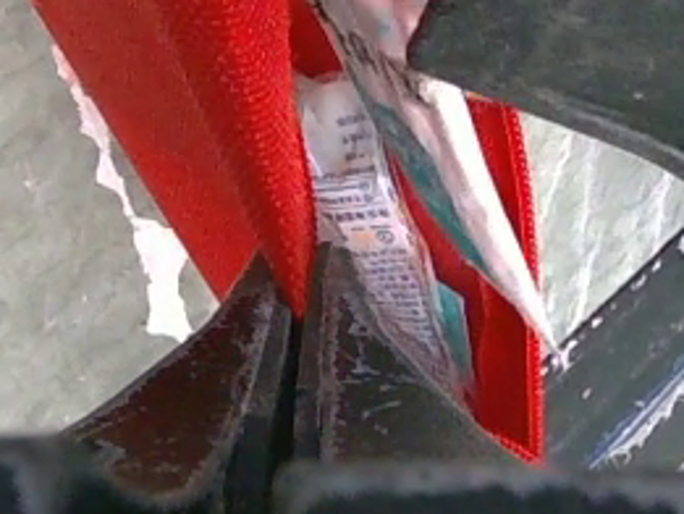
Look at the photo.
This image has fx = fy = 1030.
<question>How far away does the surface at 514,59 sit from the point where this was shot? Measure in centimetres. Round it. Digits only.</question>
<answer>10</answer>
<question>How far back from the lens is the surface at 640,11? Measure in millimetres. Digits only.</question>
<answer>96</answer>
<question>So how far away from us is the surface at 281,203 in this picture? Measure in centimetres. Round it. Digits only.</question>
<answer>11</answer>
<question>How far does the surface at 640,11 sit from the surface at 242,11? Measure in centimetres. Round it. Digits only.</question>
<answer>4</answer>
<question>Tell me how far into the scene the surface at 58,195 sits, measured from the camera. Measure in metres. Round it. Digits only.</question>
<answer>0.23</answer>
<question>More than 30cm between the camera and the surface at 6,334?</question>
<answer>No.</answer>
